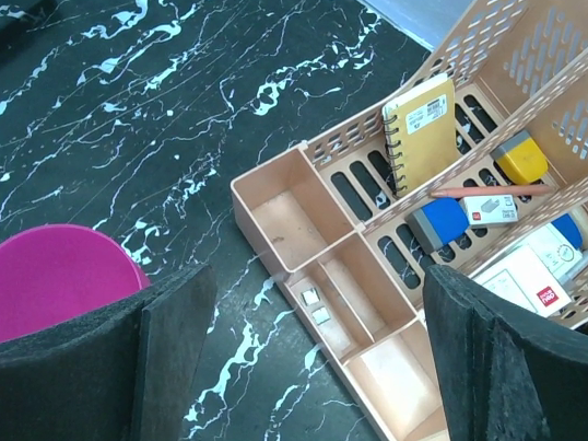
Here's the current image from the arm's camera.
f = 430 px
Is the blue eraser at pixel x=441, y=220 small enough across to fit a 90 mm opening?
yep
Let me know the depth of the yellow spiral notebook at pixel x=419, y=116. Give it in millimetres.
388
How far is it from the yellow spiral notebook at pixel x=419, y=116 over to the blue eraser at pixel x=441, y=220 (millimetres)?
101
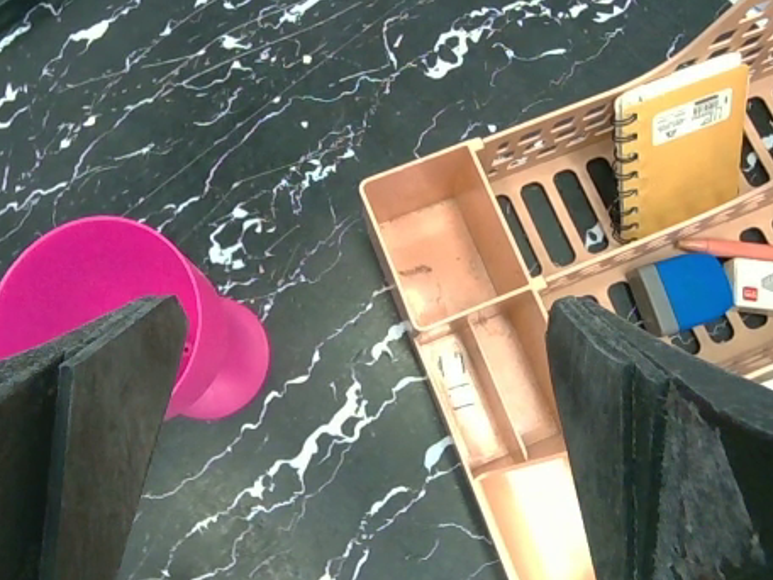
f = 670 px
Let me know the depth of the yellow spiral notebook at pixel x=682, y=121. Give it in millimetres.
371
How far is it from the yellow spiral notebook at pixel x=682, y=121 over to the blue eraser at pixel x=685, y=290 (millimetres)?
99
